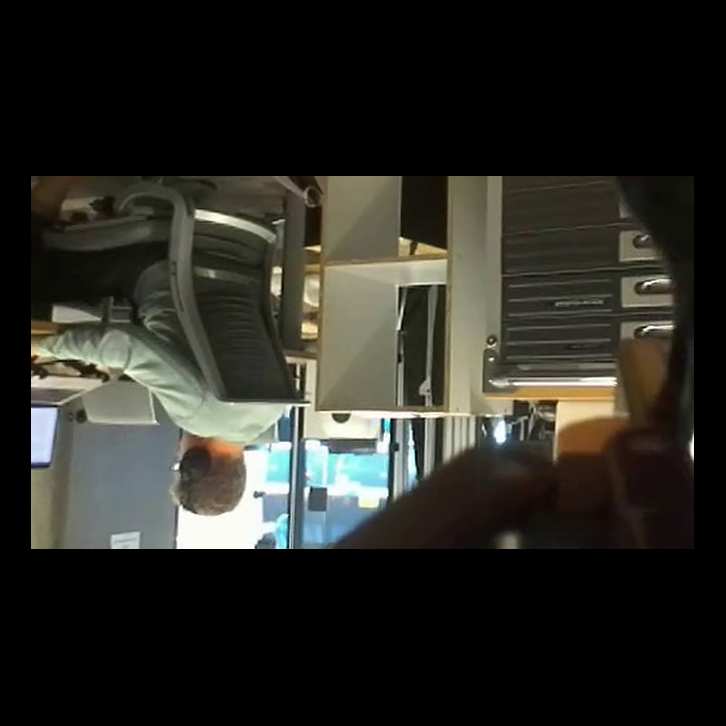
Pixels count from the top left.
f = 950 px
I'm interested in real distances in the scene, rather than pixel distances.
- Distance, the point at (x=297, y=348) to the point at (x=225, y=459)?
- 0.37 meters
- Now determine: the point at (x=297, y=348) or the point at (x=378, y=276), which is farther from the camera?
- the point at (x=297, y=348)
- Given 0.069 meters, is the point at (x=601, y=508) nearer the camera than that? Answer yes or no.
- no
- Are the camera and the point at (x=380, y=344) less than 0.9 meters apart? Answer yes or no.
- no
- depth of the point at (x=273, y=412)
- 2.58 meters
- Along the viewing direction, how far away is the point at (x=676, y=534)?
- 0.10 meters
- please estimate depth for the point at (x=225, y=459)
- 2.79 meters
